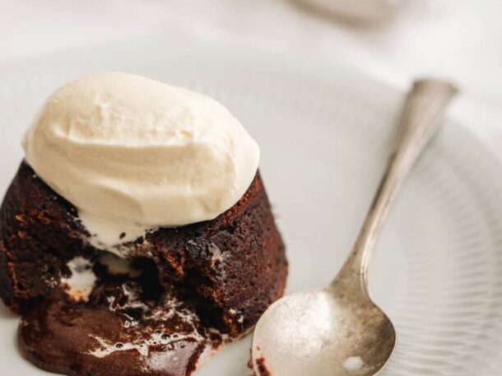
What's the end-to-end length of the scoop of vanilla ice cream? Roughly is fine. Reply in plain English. The longest measurement of the scoop of vanilla ice cream is around 6 cm.
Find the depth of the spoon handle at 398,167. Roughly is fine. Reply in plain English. The scene depth at the spoon handle at 398,167 is 41 cm.
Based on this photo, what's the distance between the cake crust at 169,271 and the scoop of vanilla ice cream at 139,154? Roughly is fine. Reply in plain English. Between the cake crust at 169,271 and the scoop of vanilla ice cream at 139,154, the distance is 3 cm.
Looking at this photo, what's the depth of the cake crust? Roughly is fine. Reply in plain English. The cake crust lies at roughly 37 cm from the camera.
